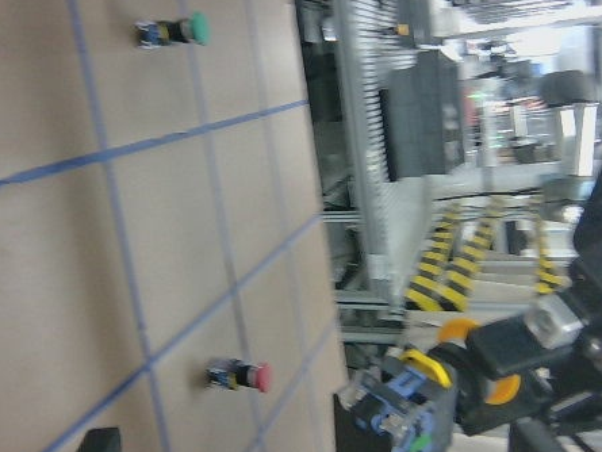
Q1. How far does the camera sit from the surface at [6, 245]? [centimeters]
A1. The depth is 52.4 cm.

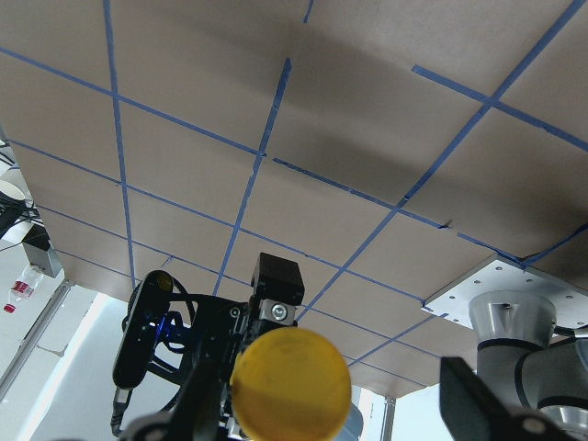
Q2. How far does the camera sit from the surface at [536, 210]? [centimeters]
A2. The depth is 62.9 cm.

